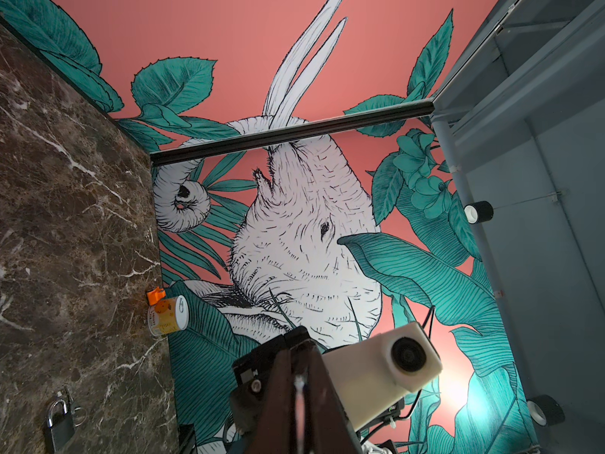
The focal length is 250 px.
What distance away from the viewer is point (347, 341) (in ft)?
2.473

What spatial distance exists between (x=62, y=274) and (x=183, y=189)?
1.542 feet

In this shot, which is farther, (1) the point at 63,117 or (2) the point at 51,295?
(1) the point at 63,117

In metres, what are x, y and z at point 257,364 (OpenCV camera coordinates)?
(-0.035, 0.100, 0.201)

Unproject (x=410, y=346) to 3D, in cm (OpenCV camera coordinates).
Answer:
(7.7, 8.0, 18.6)

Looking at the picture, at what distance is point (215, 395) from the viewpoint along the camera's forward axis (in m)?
0.710

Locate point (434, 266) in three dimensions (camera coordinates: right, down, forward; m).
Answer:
(0.409, 0.112, 0.802)

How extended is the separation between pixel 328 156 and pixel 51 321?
2.457 feet

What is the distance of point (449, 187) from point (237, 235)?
27.92 inches

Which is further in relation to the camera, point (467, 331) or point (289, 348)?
point (467, 331)

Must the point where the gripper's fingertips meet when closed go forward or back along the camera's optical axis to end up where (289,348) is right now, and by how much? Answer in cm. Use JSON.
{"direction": "forward", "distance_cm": 10.6}

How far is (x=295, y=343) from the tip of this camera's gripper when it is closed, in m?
0.110

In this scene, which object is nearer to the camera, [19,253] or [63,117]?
[19,253]

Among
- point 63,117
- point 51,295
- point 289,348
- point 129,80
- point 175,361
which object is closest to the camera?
point 289,348

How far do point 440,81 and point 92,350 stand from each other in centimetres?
107.0

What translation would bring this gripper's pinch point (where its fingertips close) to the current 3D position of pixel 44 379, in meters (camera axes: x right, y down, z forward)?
(-0.324, 0.132, 0.225)

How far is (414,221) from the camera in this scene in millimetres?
825

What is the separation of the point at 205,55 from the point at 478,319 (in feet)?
3.224

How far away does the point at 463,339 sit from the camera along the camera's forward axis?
77.3 cm

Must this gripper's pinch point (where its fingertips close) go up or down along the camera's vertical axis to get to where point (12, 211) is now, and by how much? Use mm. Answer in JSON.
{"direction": "up", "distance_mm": 67}

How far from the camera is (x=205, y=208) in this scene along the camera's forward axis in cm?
79.9

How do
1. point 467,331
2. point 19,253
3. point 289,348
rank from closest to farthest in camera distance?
point 289,348 → point 19,253 → point 467,331

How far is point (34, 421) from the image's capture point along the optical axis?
30.2cm

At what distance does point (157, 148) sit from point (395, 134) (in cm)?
78.1

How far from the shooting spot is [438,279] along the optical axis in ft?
2.607

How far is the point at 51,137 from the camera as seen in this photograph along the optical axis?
39.3cm

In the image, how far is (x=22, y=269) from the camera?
12.41 inches
